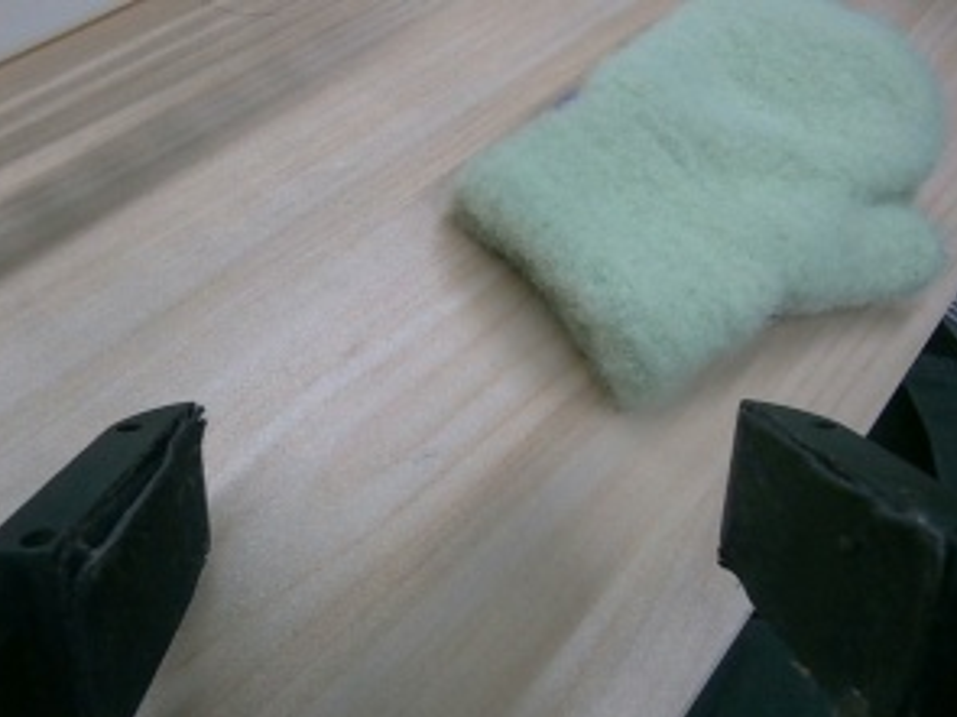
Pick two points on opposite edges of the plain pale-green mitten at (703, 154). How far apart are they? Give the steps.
Physical size ≈ 7.3 cm
Edge pixels: (628, 46), (811, 311)
Size in the image = sqrt((811 - 628)^2 + (311 - 46)^2) = 322 px
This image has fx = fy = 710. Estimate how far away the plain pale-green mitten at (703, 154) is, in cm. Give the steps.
Distance from the camera = focal length * physical size / size in the image = 710 * 7.3 / 322 = 16.1 cm
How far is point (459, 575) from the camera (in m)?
0.107
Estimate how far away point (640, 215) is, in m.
0.141
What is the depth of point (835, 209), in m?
0.149
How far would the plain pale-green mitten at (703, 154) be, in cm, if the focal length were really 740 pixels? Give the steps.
Distance from the camera = focal length * physical size / size in the image = 740 * 7.3 / 322 = 16.8 cm
